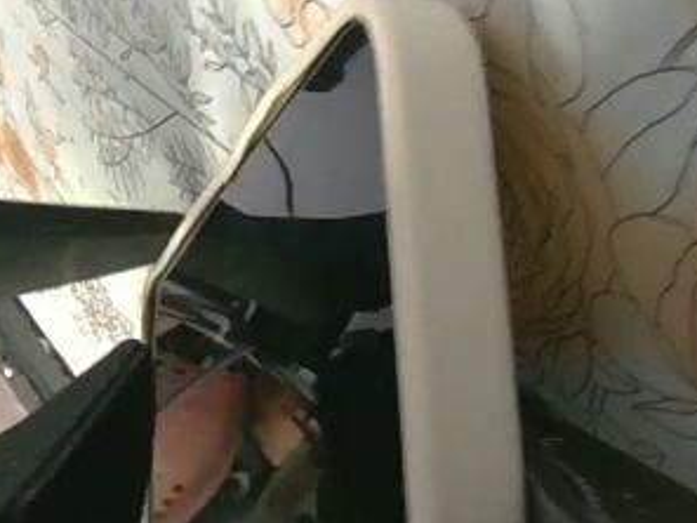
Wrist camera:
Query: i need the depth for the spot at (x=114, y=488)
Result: 0.111 meters
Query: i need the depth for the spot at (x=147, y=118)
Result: 0.223 meters
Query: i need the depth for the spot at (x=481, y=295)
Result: 0.096 meters
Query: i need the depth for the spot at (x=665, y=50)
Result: 0.097 meters
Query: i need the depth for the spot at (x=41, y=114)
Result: 0.296 meters
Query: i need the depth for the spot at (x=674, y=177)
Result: 0.103 meters
